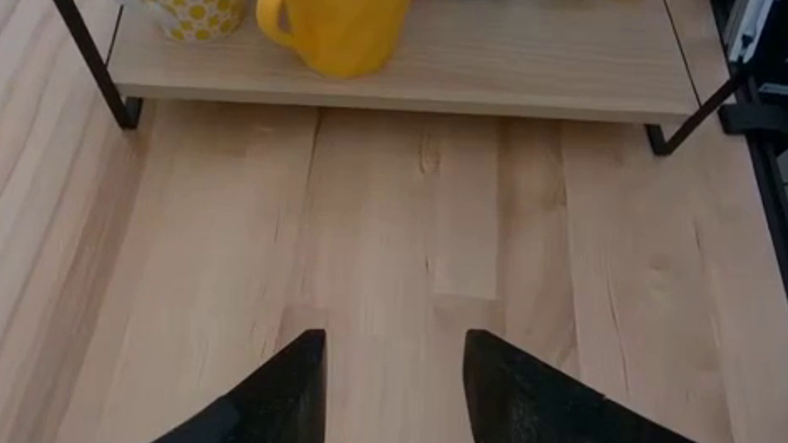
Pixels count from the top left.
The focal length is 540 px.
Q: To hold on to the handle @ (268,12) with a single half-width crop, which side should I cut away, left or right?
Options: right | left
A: right
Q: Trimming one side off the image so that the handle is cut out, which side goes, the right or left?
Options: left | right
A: left
